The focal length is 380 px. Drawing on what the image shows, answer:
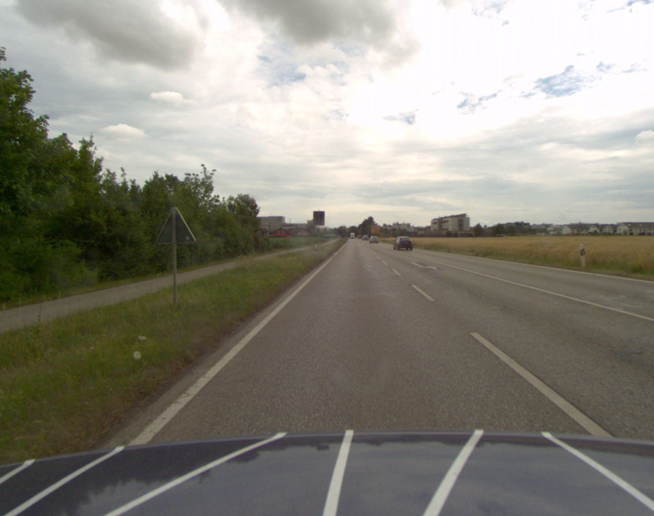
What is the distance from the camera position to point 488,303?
891cm

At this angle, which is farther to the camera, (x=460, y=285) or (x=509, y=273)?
(x=509, y=273)

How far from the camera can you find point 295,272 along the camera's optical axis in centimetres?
1597

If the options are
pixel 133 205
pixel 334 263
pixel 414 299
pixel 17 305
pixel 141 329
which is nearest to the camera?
pixel 141 329

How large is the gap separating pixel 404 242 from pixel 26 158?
32391 mm

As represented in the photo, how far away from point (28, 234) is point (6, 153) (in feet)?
14.6

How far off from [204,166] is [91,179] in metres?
12.6

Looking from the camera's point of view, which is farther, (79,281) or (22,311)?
(79,281)

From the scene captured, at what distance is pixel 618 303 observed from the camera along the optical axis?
8.29 meters

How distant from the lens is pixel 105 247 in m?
16.4

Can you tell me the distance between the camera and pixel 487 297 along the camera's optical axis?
379 inches

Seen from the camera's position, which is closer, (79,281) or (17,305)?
(17,305)

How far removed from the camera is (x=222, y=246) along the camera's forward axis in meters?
28.7

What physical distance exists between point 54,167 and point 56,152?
117cm

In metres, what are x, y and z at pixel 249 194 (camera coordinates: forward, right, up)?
(45.15, -8.78, 7.55)

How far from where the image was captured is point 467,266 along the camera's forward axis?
18.9 meters

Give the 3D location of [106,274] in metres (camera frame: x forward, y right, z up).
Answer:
(16.08, -8.80, -0.62)

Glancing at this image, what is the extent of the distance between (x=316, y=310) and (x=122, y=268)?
36.6 feet

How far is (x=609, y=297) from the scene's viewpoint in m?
8.99

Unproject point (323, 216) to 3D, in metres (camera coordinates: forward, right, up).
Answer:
(41.33, -0.15, 4.60)

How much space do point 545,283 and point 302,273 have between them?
358 inches

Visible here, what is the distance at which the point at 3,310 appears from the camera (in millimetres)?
10569

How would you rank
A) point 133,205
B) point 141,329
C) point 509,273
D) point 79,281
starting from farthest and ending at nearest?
point 133,205, point 509,273, point 79,281, point 141,329
